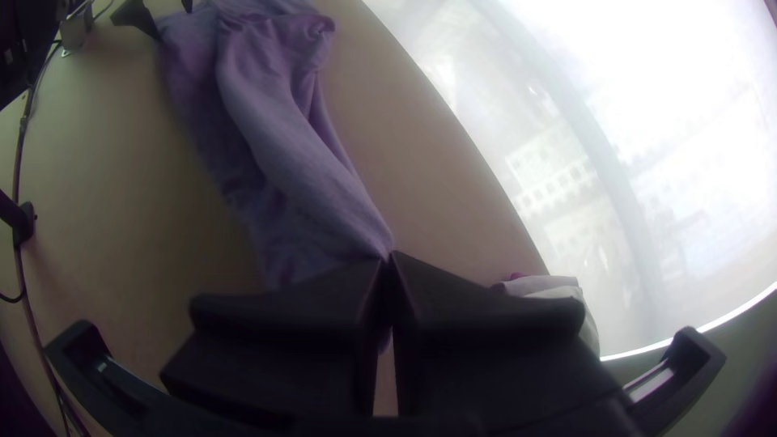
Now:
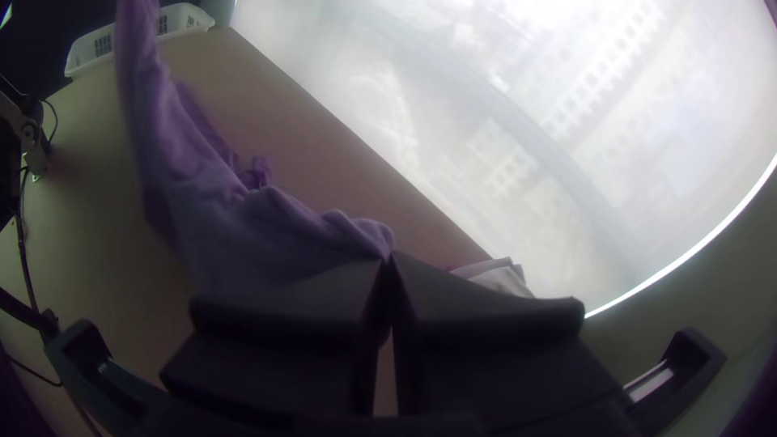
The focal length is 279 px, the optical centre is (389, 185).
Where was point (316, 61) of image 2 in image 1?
[406, 22]
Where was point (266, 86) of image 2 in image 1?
[359, 25]
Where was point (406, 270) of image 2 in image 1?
on the gripper
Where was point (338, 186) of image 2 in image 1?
[424, 151]
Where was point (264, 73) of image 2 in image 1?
[358, 13]
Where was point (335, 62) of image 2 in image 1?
[428, 29]
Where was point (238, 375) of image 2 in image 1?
on the gripper
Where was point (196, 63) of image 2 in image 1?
out of view
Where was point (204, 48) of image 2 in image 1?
out of view
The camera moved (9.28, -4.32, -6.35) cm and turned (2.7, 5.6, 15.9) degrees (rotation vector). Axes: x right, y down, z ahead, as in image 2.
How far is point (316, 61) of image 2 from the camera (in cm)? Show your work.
Same point in image 1: (406, 22)
Lens distortion: too large to triangulate
Estimated depth: about 88.3 cm
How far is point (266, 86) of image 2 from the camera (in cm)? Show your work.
Same point in image 1: (359, 25)
Lens distortion: too large to triangulate
Estimated depth: about 59.9 cm
